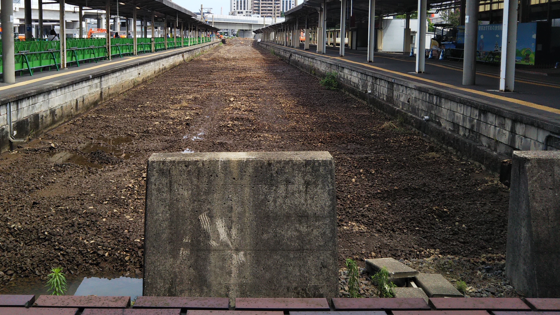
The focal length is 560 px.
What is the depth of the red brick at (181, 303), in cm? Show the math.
Edges: (134, 301), (229, 303)
Actual size ≈ 21.4 cm
Size in the image = √((229 - 134)² + (303 - 301)²) = 95 px
Depth = focal length × actual size / size in the image = 560 × 21.4 / 95 = 126.1 cm
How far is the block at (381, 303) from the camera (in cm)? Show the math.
Edges: (331, 304), (427, 304)
Actual size ≈ 21.8 cm
Size in the image = 427 - 331 = 96 px
Depth = focal length × actual size / size in the image = 560 × 21.8 / 96 = 127.2 cm
